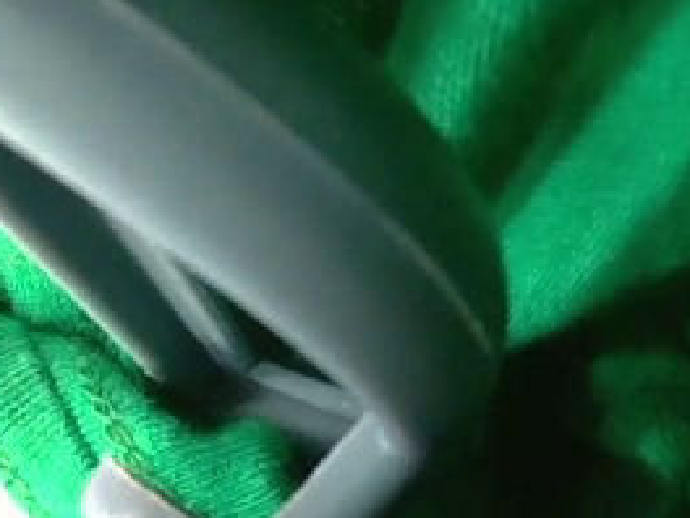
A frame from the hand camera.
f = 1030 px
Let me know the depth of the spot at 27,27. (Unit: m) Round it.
0.05 m
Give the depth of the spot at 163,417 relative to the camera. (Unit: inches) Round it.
3 in
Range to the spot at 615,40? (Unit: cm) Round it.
8 cm
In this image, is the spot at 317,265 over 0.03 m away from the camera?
Yes
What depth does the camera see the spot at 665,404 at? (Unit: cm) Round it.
9 cm
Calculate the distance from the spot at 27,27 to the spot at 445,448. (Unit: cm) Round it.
4 cm
